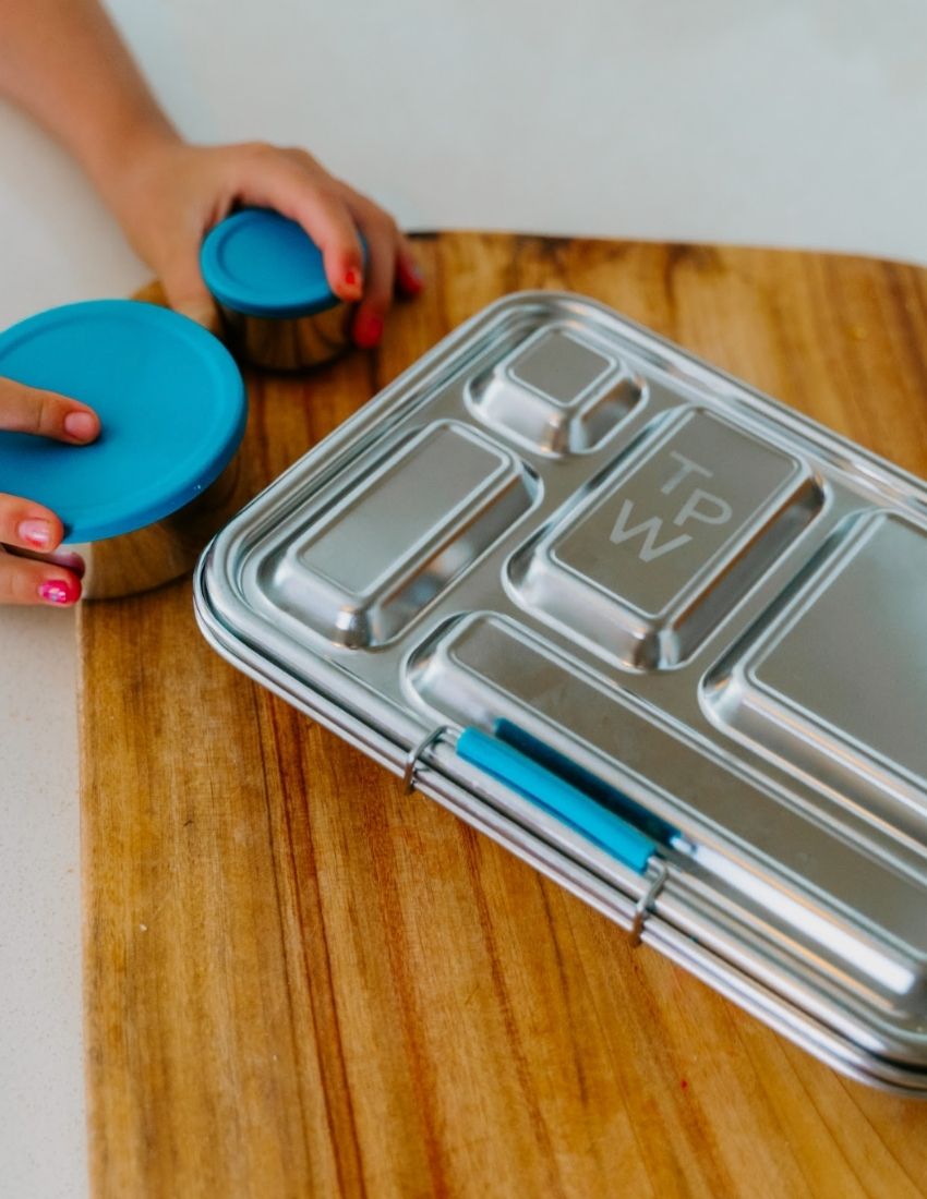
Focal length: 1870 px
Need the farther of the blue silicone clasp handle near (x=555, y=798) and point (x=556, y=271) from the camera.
Point (x=556, y=271)
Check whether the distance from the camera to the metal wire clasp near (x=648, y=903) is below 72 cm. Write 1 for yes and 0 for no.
1
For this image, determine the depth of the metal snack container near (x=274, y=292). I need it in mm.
Approximately 606 mm
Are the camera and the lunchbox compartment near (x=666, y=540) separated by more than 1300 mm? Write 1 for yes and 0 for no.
0
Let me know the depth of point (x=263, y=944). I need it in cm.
Approximately 51.1 cm
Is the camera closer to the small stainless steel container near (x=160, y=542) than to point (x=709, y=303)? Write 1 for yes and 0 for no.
1
